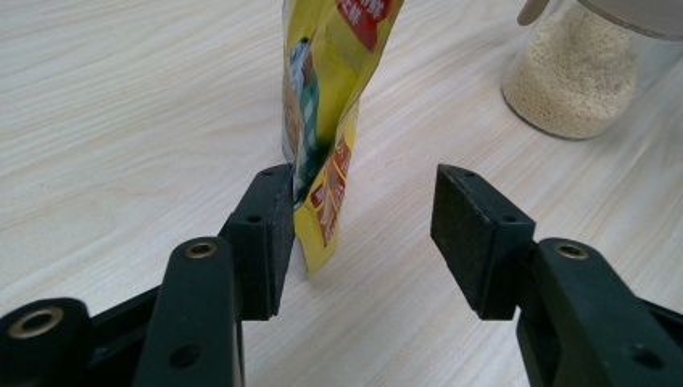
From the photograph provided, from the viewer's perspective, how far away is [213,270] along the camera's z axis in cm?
6.8

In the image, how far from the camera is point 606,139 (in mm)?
241

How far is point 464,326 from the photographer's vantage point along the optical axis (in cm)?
15.6

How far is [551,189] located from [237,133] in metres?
0.190

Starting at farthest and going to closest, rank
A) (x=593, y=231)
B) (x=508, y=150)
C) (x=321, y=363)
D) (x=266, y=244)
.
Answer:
(x=508, y=150)
(x=593, y=231)
(x=321, y=363)
(x=266, y=244)

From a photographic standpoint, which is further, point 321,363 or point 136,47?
point 136,47

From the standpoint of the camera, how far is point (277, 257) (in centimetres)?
8.5

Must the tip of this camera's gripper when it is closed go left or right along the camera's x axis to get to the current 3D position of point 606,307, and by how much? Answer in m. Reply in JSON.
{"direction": "right", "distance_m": 0.033}

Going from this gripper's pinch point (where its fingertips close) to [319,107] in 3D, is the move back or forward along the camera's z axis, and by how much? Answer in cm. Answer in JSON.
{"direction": "back", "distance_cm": 2.0}

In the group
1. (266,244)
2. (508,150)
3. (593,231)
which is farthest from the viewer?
(508,150)

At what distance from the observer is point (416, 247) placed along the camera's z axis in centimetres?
17.6

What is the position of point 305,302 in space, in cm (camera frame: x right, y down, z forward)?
(-1.6, 4.8, 15.3)

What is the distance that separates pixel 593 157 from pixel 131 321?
0.881ft

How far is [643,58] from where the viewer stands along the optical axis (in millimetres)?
185

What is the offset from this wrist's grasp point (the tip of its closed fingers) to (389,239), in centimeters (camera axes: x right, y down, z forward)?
(1.4, 2.1, 6.4)

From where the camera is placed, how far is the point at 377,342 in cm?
14.7

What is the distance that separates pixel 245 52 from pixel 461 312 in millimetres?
215

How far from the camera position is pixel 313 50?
95 millimetres

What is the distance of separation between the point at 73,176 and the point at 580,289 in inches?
8.34

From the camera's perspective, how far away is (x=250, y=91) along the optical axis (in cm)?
22.5

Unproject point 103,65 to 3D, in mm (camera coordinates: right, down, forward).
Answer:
(-152, -82, 222)

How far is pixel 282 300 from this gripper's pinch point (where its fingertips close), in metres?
0.070

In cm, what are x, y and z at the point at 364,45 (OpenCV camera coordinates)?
(0.5, -3.1, 7.4)

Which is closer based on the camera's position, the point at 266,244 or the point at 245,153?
the point at 266,244

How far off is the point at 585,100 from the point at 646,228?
0.083 metres

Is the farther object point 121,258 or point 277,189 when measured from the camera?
point 121,258

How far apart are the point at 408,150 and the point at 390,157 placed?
1.3 centimetres
